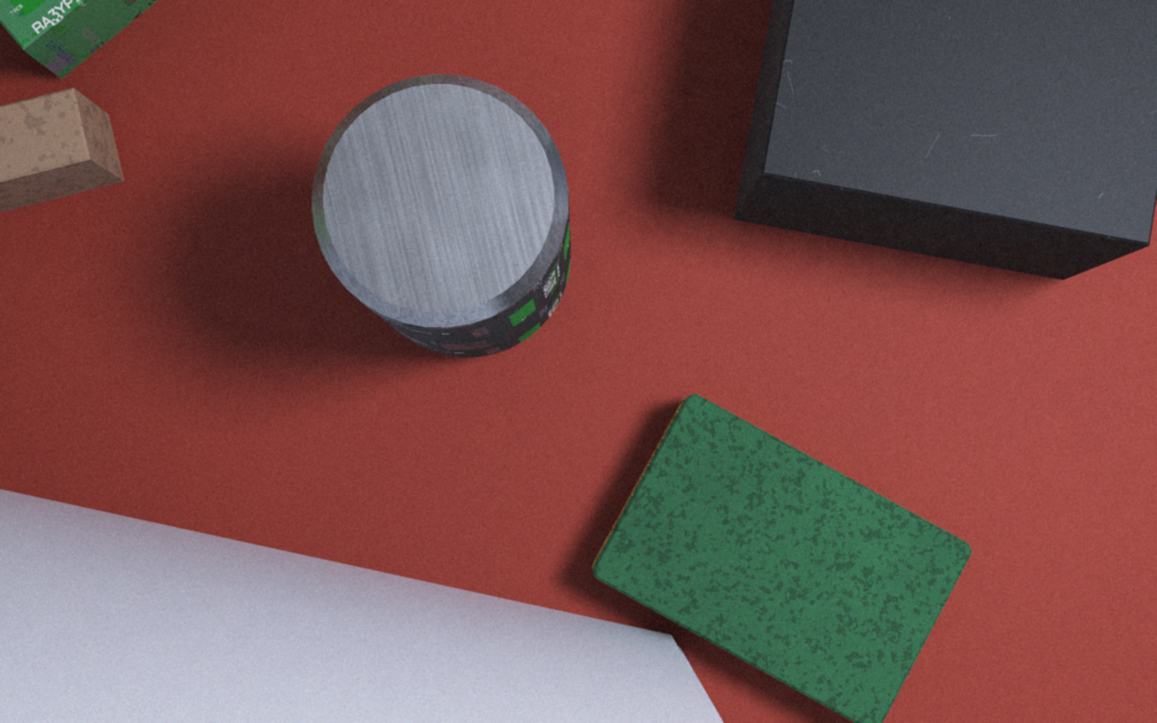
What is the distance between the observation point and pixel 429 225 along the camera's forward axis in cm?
39.1

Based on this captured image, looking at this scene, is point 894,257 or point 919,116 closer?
point 919,116

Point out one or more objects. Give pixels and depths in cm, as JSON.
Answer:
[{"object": "can", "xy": [446, 213], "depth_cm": 39.1}]

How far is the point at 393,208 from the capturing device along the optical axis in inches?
15.40

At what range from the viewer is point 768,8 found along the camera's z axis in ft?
1.668

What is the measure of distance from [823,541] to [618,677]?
13.6 cm

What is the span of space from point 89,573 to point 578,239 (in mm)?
224

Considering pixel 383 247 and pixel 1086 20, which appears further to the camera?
pixel 1086 20

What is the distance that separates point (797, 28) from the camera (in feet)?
1.407

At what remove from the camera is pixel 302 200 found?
503 mm

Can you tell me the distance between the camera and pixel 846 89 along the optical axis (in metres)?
0.427

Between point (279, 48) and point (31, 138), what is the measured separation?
0.310ft

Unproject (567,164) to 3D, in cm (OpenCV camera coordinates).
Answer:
(-0.4, -7.2, 50.4)

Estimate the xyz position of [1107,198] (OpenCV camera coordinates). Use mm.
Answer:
(163, -50, 424)

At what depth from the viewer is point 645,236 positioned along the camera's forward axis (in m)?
0.502

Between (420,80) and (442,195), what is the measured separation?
0.035 metres

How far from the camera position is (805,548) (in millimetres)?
468

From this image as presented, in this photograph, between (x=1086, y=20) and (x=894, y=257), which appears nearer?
(x=1086, y=20)
